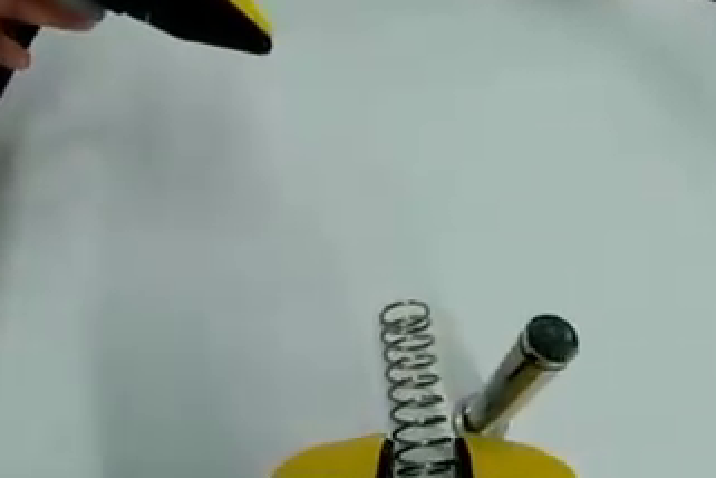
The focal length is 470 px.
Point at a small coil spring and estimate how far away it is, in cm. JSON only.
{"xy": [420, 414], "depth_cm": 12.8}
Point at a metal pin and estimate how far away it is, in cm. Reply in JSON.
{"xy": [549, 342], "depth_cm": 8.5}
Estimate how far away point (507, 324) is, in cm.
15.4
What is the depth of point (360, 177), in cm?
18.9
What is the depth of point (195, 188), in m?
0.174
